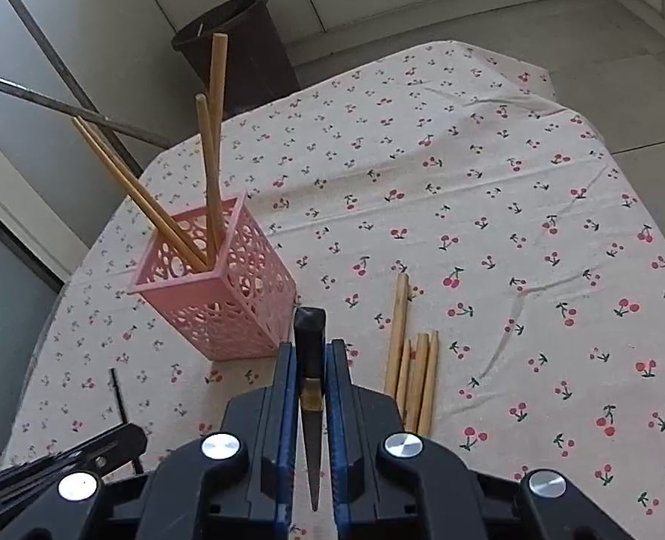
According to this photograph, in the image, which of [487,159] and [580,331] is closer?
[580,331]

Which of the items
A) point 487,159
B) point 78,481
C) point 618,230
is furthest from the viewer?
point 487,159

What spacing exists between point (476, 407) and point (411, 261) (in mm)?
128

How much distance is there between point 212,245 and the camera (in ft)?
0.975

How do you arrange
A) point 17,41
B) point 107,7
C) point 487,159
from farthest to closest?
point 107,7 > point 17,41 > point 487,159

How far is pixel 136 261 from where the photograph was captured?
490 millimetres

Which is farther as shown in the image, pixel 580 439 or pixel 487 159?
pixel 487 159

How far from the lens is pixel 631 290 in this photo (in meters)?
0.259

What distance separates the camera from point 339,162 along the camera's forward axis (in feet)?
1.457

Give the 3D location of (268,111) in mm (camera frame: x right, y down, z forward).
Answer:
(-83, -207, 575)

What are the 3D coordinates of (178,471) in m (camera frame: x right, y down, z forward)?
(-0.026, 0.035, 0.072)

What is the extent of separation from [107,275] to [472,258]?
405mm

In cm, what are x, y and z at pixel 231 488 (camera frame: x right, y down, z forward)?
(-1.7, 3.9, 7.3)

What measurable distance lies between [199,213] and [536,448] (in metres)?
0.272

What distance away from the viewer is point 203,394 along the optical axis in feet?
1.117

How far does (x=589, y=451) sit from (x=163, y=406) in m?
0.309

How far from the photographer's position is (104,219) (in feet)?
2.617

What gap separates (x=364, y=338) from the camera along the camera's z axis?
32.2 centimetres

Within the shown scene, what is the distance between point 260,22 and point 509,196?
0.835m

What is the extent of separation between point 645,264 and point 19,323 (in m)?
0.654

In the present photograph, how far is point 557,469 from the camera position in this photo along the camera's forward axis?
0.714ft

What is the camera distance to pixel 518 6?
107.2cm

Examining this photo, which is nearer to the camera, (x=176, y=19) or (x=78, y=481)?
(x=78, y=481)
